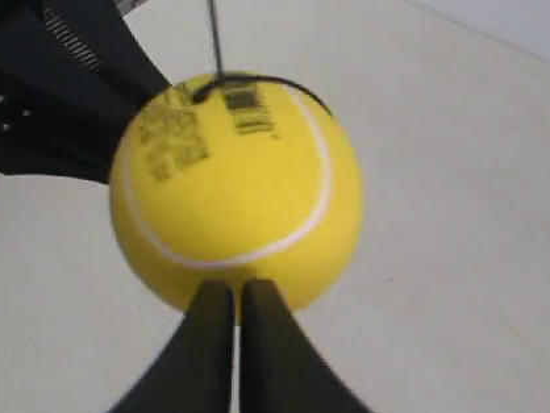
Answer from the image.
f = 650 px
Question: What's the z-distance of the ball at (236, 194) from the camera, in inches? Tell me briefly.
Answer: In this image, the depth of the ball at (236, 194) is roughly 4.7 in.

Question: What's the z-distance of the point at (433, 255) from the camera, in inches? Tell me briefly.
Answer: In this image, the depth of the point at (433, 255) is roughly 18.0 in.

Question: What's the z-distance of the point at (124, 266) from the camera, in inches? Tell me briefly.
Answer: In this image, the depth of the point at (124, 266) is roughly 18.4 in.

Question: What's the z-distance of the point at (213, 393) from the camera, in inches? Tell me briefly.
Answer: In this image, the depth of the point at (213, 393) is roughly 3.2 in.

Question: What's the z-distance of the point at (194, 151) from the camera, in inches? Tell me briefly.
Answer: In this image, the depth of the point at (194, 151) is roughly 4.9 in.

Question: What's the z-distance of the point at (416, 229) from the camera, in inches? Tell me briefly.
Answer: In this image, the depth of the point at (416, 229) is roughly 18.9 in.

